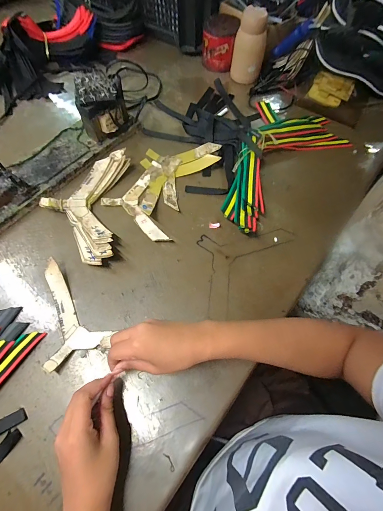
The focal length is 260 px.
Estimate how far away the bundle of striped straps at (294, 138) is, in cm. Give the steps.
Edge pixels: (222, 212), (327, 119)
True size ~ 28.3 cm
Size in pixels = sqrt((327 - 222)**2 + (212 - 119)**2) = 140 px
Depth = focal length * true size / size in pixels = 260 * 28.3 / 140 = 52.6 cm
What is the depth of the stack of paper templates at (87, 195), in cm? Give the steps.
Edge pixels: (39, 206), (124, 149)
True size ~ 18.7 cm
Size in pixels = sqrt((124 - 39)**2 + (206 - 149)**2) = 102 px
Depth = focal length * true size / size in pixels = 260 * 18.7 / 102 = 47.7 cm
